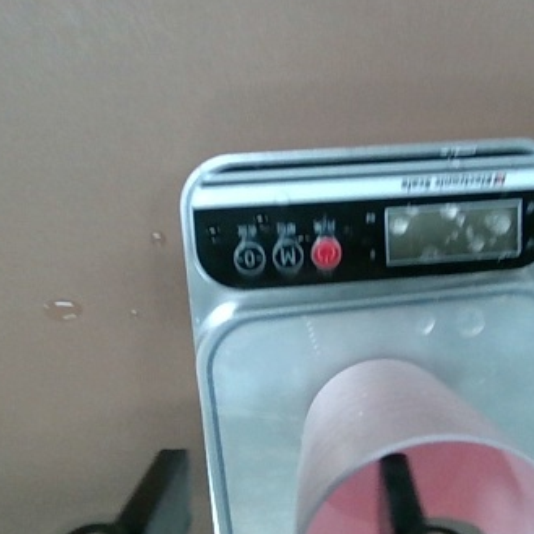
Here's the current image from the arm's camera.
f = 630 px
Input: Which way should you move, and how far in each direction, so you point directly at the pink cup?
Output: Right by 2.7 cm, up by 1.3 cm
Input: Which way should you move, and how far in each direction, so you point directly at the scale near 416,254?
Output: Right by 4.7 cm, up by 5.3 cm
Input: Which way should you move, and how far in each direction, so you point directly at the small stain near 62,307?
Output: Left by 9.6 cm, up by 3.0 cm
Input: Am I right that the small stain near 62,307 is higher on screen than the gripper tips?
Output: Yes
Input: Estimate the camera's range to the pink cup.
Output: ~18.7 cm
